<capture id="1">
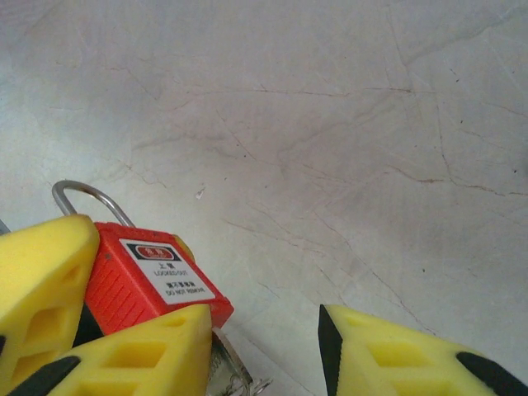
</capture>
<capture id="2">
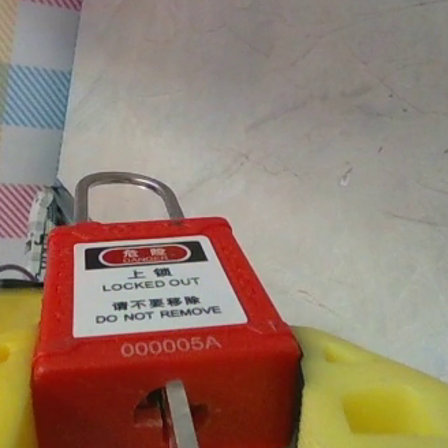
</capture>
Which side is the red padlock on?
left
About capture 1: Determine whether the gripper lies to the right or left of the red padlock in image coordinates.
right
